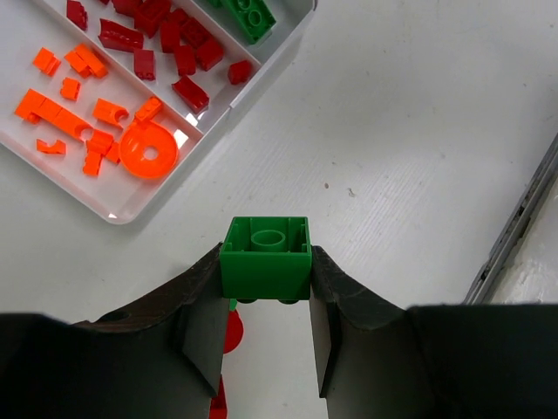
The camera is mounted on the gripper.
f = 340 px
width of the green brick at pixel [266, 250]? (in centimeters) 3.3 centimeters
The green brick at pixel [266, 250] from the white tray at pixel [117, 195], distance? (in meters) 0.216 meters
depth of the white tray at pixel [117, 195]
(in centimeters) 29.5 centimeters
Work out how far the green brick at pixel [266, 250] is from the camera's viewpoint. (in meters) 0.130 meters
